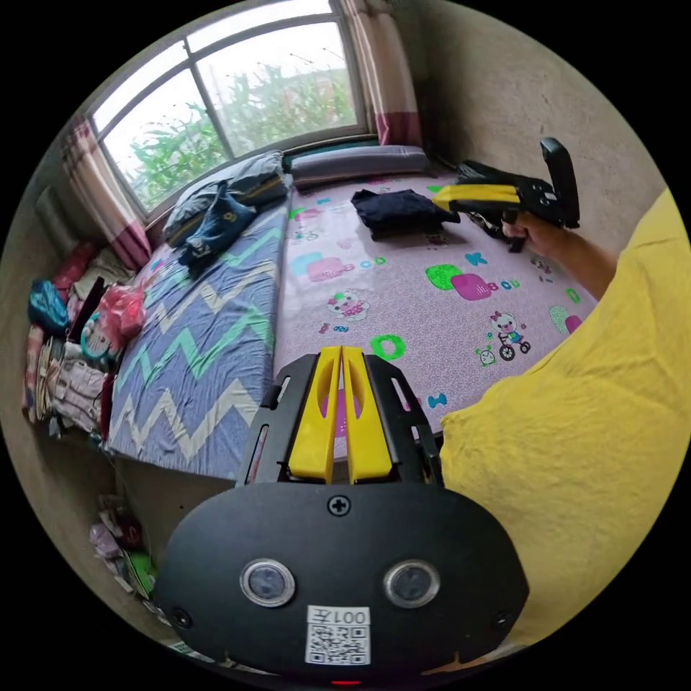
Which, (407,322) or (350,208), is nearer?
(407,322)

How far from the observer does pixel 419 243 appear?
2.445ft

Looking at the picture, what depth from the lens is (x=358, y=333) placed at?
593mm

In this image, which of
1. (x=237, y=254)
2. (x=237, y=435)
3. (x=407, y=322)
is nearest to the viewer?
(x=237, y=435)

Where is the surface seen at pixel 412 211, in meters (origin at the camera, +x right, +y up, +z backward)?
(0.261, 0.577, -0.701)

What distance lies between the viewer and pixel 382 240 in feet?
2.551

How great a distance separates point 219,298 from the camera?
68.3 cm

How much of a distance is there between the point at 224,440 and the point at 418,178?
182.4 centimetres

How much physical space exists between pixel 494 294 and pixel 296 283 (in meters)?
0.730

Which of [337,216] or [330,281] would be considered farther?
[337,216]

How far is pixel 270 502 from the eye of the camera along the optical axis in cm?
4.5

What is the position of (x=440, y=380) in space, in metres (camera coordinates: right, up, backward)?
(0.241, -0.078, -0.498)

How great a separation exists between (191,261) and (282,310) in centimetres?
66.2

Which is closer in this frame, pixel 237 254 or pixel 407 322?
pixel 407 322

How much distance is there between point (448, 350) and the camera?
53.1 cm

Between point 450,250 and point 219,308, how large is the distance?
94.3cm

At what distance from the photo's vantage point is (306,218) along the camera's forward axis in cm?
95.7

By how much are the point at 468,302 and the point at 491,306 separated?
8.8 cm

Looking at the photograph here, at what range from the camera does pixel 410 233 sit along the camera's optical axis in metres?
0.780

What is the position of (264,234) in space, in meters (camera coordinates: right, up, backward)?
(-0.419, 0.574, -0.853)

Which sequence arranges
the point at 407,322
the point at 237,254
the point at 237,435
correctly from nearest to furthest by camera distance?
the point at 237,435, the point at 407,322, the point at 237,254

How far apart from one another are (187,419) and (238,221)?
3.230 ft

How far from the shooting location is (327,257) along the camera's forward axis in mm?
769
